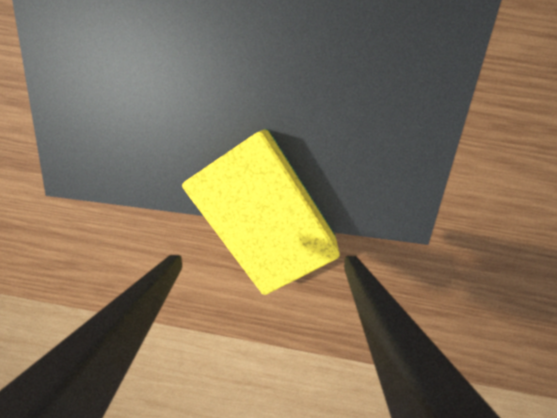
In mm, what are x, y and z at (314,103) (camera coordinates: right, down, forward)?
(28, -80, 227)

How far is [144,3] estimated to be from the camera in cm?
21.6

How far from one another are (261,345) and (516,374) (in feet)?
4.445

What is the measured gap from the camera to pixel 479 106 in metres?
0.218

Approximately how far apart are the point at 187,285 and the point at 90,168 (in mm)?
137

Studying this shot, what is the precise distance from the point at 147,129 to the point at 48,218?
138mm

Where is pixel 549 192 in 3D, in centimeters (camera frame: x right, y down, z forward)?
(21.3, -1.3, 23.3)

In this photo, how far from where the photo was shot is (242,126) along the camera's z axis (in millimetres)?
237

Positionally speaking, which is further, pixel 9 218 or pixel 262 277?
pixel 9 218

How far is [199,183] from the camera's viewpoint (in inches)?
8.46

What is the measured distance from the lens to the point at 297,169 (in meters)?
0.244

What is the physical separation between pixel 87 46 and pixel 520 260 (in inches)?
15.38

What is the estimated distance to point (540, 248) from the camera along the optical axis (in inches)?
9.74

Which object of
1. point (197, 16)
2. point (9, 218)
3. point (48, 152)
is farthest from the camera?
point (9, 218)

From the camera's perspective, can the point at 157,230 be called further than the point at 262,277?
Yes

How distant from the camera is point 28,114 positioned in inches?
9.88

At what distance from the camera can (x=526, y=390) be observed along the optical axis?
0.968 feet
